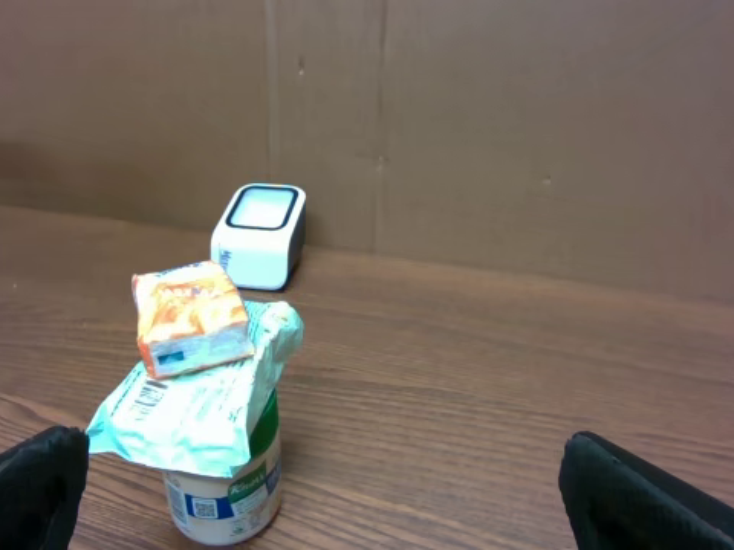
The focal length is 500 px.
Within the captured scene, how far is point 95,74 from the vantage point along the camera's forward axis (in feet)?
2.20

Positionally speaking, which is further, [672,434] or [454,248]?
[454,248]

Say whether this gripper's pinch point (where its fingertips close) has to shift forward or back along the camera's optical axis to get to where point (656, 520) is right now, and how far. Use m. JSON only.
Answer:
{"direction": "back", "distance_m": 0.023}

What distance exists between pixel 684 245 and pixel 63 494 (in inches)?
24.59

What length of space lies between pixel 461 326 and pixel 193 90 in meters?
0.46

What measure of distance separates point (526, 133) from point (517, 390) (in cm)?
29.1

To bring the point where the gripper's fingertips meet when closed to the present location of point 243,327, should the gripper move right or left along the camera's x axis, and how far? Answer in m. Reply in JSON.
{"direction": "left", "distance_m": 0.053}

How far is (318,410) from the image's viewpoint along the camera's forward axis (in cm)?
37.8

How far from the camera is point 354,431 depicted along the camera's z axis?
36.0cm

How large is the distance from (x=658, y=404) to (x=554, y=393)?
3.10 inches

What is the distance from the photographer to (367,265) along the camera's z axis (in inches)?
24.62

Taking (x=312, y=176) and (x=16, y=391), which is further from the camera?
(x=312, y=176)

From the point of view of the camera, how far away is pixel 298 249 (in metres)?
0.59

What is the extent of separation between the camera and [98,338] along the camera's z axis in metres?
0.45

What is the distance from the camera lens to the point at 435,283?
587mm

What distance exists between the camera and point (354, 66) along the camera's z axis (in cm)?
57.3

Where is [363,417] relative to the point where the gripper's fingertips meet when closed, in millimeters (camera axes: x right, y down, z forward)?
(5, 73, 279)

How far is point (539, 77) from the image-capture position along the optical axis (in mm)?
530

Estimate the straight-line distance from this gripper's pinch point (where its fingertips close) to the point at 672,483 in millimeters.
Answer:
56

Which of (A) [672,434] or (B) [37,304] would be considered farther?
(B) [37,304]

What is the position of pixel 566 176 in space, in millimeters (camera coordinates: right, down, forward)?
(218, -109, 563)

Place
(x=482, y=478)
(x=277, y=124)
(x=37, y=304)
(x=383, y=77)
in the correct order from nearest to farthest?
(x=482, y=478) → (x=37, y=304) → (x=383, y=77) → (x=277, y=124)

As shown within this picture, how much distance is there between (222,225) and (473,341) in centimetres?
29.6

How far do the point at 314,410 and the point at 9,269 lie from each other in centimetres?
45.5

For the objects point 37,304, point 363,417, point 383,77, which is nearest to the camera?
point 363,417

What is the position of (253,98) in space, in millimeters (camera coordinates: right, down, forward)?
(-146, -225, 621)

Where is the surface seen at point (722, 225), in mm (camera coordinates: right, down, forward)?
(369, -52, 544)
